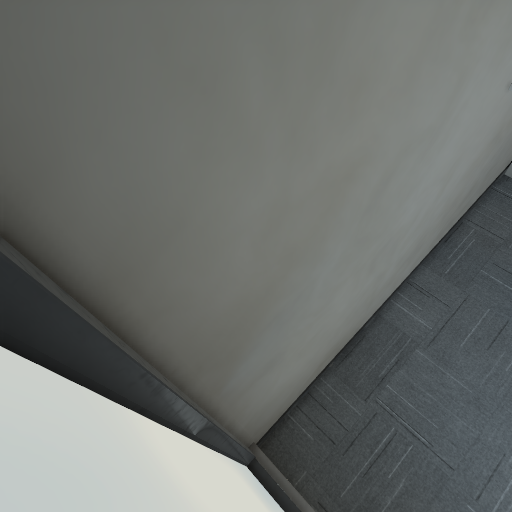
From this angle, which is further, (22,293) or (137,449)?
(137,449)

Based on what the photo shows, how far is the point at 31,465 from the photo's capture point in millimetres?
227

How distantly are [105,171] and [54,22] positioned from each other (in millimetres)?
132

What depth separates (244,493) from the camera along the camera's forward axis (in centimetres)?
98.3

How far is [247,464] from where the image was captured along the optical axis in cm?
178.8

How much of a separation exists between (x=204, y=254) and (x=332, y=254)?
0.544 metres

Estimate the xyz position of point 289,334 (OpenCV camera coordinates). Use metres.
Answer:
(0.108, 0.253, 1.205)

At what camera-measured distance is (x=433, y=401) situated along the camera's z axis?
2.086 meters

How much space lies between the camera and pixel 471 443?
6.434ft

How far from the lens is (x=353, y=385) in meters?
2.174

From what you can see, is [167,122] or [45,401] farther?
[167,122]

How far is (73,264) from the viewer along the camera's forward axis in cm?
41.0

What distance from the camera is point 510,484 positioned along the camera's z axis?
6.075 ft

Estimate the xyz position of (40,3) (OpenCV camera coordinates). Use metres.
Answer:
(-0.148, -0.173, 0.257)

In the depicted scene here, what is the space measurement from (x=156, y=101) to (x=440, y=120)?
3.053 ft

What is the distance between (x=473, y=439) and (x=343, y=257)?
1547 millimetres

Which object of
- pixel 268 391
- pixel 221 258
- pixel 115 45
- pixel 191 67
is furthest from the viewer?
pixel 268 391

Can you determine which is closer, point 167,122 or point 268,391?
point 167,122

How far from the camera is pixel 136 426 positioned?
1.733 ft

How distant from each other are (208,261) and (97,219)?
23.0 centimetres

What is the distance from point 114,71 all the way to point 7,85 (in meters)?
0.084

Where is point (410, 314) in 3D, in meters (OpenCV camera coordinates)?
(0.977, 0.370, 2.367)

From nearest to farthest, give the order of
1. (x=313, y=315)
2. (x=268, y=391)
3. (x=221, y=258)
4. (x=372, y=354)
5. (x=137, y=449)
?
(x=137, y=449) → (x=221, y=258) → (x=313, y=315) → (x=268, y=391) → (x=372, y=354)
